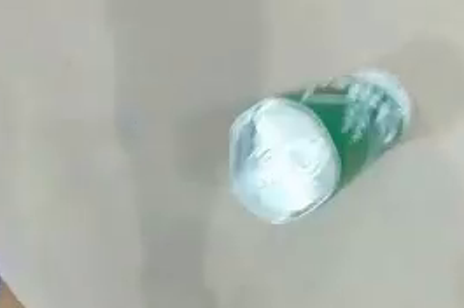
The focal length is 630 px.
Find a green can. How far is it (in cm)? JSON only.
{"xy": [302, 144], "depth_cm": 25.8}
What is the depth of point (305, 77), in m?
0.40
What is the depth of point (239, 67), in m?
0.42
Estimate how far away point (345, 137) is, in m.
0.27
